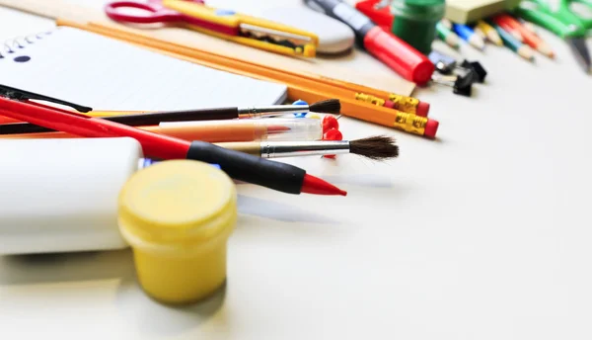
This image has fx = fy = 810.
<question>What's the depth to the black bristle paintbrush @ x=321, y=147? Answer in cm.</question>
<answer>Depth: 26cm.</answer>
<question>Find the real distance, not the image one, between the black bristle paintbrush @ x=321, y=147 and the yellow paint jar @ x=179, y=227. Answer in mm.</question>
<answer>About 73mm, straight-line.</answer>
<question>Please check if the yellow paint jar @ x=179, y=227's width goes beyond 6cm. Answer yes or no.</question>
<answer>no</answer>
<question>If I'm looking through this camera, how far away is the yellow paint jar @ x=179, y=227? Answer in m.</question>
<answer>About 0.21m.</answer>
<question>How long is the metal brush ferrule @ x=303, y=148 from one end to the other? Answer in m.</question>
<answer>That's around 0.03m.</answer>
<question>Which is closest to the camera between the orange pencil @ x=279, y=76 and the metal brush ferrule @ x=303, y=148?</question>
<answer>The metal brush ferrule is closer.</answer>
